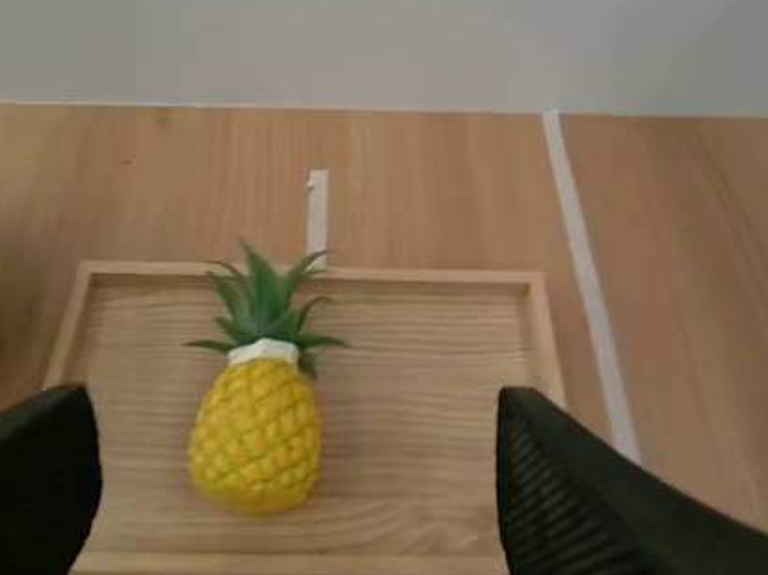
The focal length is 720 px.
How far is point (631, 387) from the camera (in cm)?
38.9
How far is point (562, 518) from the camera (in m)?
0.09
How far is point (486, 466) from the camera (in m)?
0.35
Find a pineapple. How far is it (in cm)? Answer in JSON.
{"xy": [255, 434], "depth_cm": 30.1}
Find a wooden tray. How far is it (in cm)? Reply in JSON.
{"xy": [400, 505], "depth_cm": 34.1}
